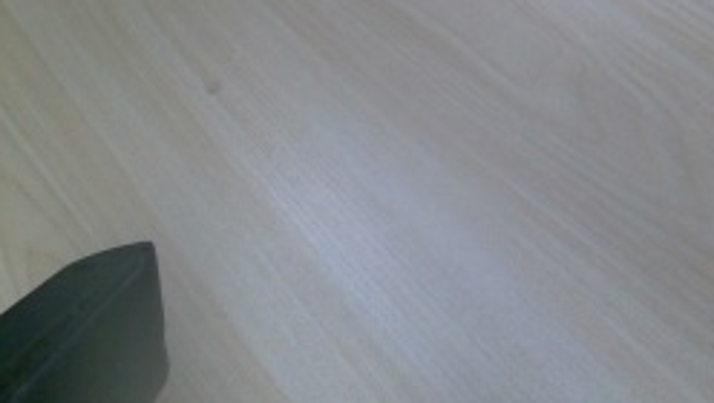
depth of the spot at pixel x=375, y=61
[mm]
Approximately 230 millimetres
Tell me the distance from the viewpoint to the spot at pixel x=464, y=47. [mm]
Approximately 228 millimetres
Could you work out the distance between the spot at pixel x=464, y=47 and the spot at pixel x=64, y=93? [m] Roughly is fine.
Approximately 0.15 metres
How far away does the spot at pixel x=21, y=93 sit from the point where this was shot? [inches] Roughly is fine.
Approximately 10 inches
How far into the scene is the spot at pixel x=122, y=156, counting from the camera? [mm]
Approximately 223 millimetres
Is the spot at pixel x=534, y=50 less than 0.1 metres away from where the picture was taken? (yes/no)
No
